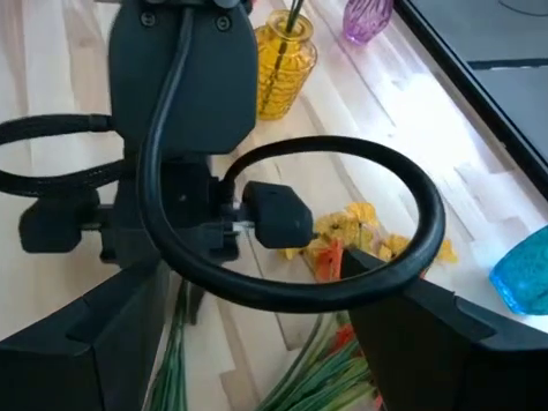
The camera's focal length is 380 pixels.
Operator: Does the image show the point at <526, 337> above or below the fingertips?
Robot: In the image, the point at <526, 337> is below the fingertips.
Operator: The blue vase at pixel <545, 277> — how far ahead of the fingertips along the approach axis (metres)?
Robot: Around 0.166 metres forward.
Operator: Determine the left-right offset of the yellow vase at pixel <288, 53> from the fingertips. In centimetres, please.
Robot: My estimate is 4.6 centimetres right.
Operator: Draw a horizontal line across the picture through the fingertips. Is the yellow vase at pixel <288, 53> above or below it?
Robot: The yellow vase at pixel <288, 53> appears above the fingertips in the picture.
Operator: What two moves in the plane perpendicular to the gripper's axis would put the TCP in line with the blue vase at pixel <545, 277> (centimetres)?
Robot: Shift 24.7 centimetres right and 10.7 centimetres down.
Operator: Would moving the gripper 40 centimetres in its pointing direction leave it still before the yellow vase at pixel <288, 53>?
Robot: no
